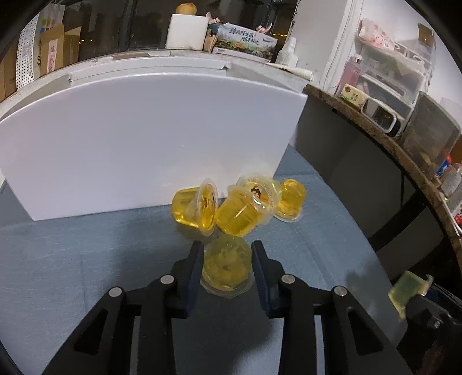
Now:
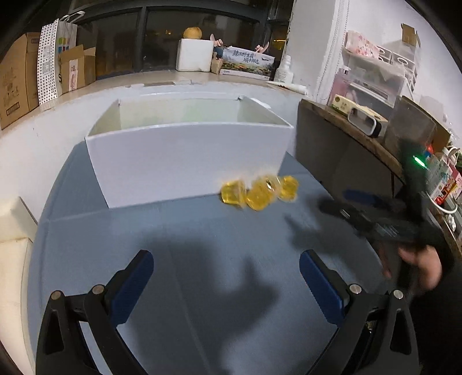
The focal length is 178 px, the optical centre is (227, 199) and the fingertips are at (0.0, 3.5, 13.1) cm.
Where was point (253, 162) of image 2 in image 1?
[239, 155]
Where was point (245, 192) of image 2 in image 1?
[216, 205]
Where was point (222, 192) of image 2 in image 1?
[173, 205]
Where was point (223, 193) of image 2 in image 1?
[174, 207]
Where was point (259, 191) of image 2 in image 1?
[238, 205]
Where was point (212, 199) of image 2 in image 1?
[165, 214]
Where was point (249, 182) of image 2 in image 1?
[225, 188]
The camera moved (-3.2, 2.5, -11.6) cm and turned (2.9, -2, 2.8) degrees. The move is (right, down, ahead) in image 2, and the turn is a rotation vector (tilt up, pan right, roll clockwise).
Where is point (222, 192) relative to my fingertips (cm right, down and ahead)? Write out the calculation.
Match in image 1: (173, 205)
Lens distortion: small
With the camera's turn undone = (173, 205) rotated by (-2.9, 2, -2.8) degrees = (180, 216)
Disparity in x = 180 - 222 = -42 px
Pixels from centre = 180 - 227 = -47 px
Depth = (focal length * move right - pixels from centre * move ahead) / disparity = (178 * (-3.2) - (-47) * (-11.6)) / (-42) = (-569.6 - 545.2) / (-42) = -1114.8 / (-42) = 26.5 cm
Right of the camera = (x - centre x) * depth / focal length = (222 - 227) * 26.5 / 178 = -0.7 cm
Down from the camera = (y - centre y) * depth / focal length = (192 - 199) * 26.5 / 178 = -1.0 cm
From the fingertips = (right, down, depth) - fingertips = (-0.7, -1.0, 26.5) - (0.0, 3.5, 13.1) = (-0.7, -4.5, 13.4) cm
Is that point where the fingertips would close? no
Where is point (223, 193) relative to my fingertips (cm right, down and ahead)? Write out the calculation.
Match in image 1: (174, 207)
Lens distortion: small
With the camera's turn undone = (174, 207) rotated by (-2.9, 2, -2.8) degrees = (181, 218)
Disparity in x = 181 - 223 = -42 px
Pixels from centre = 181 - 227 = -46 px
Depth = (focal length * move right - pixels from centre * move ahead) / disparity = (178 * (-3.2) - (-46) * (-11.6)) / (-42) = (-569.6 - 533.6) / (-42) = -1103.2 / (-42) = 26.3 cm
Right of the camera = (x - centre x) * depth / focal length = (223 - 227) * 26.3 / 178 = -0.6 cm
Down from the camera = (y - centre y) * depth / focal length = (193 - 199) * 26.3 / 178 = -0.9 cm
From the fingertips = (right, down, depth) - fingertips = (-0.6, -0.9, 26.3) - (0.0, 3.5, 13.1) = (-0.6, -4.4, 13.2) cm
Is that point where the fingertips would close? no
